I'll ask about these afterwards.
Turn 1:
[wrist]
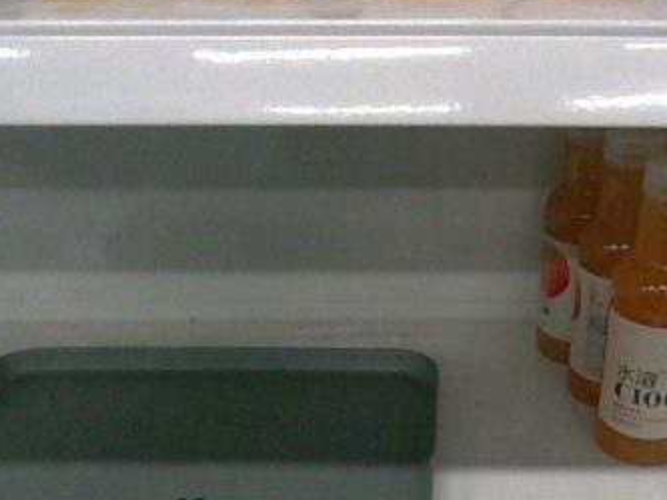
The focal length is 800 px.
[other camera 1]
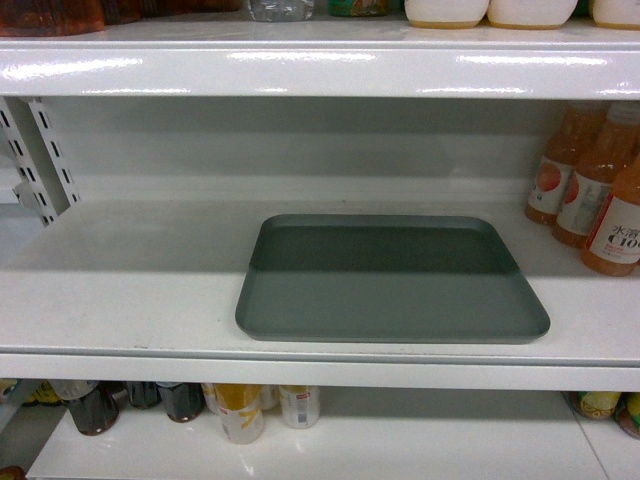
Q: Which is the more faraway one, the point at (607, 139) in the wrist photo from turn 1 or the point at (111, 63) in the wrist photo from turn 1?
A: the point at (607, 139) in the wrist photo from turn 1
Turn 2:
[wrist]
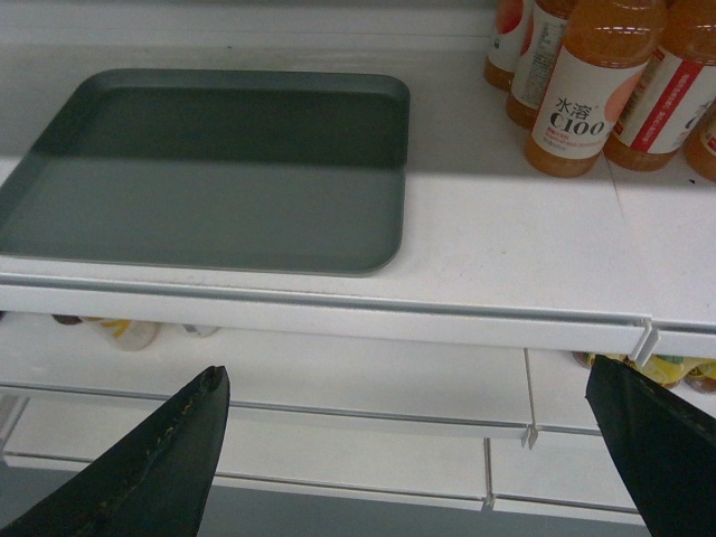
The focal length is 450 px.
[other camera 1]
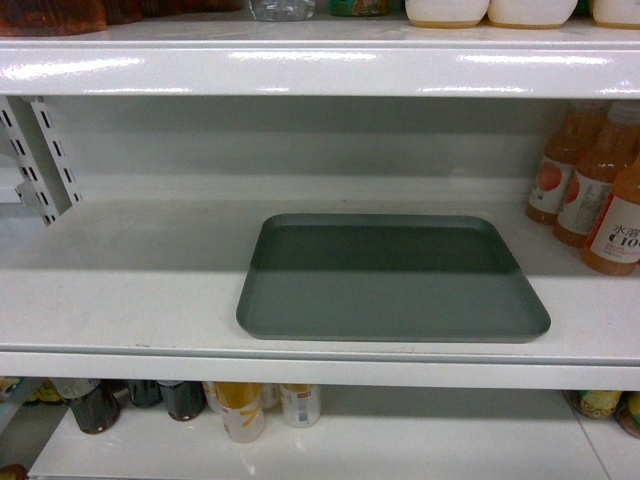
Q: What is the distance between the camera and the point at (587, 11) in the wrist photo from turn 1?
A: approx. 0.277m
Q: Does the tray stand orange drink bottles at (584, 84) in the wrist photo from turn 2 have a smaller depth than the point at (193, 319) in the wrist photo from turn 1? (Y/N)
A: Y
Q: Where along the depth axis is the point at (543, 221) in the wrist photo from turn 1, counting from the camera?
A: approx. 0.645m
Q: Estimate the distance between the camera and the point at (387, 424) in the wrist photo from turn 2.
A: approx. 0.570m
